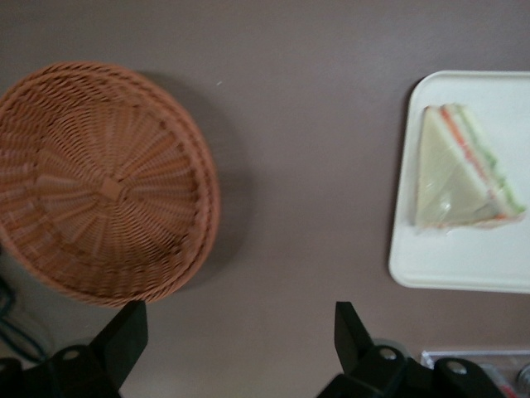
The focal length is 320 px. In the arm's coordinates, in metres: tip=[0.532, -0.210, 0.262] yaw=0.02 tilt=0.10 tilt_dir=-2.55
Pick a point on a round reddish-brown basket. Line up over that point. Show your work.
Round reddish-brown basket: at (109, 186)
Where the gripper would land: (273, 200)
Error right in the picture ≈ -0.211 m
Error up in the picture ≈ 0.019 m
Picture right, in the arm's axes = (cos(yaw), sin(yaw)) = (cos(0.02), sin(0.02)) = (1.000, 0.020)
Picture up, in the arm's axes = (-sin(yaw), cos(yaw)) = (-0.020, 1.000)
Move = error right × picture right + error up × picture up = -0.211 × (1.000, 0.020) + 0.019 × (-0.020, 1.000) = (-0.211, 0.015) m
Target = tip + move = (0.532, -0.210) + (-0.211, 0.015) = (0.321, -0.195) m
Length of the move = √((-0.211)² + 0.015²) = 0.212 m
Lined up before moving (within 0.02 m)? 0.212 ≥ 0.02, so no
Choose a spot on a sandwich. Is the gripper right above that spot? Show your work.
Sandwich: at (464, 190)
Where the gripper would land: (273, 200)
Error right in the picture ≈ 0.230 m
Error up in the picture ≈ 0.016 m
Picture right, in the arm's axes = (cos(yaw), sin(yaw)) = (cos(0.02), sin(0.02)) = (1.000, 0.020)
Picture up, in the arm's axes = (-sin(yaw), cos(yaw)) = (-0.020, 1.000)
Move = error right × picture right + error up × picture up = 0.230 × (1.000, 0.020) + 0.016 × (-0.020, 1.000) = (0.230, 0.021) m
Target = tip + move = (0.532, -0.210) + (0.230, 0.021) = (0.762, -0.189) m
Length of the move = √(0.230² + 0.021²) = 0.231 m
Lined up (within 0.02 m)? 0.231 ≥ 0.02, so no
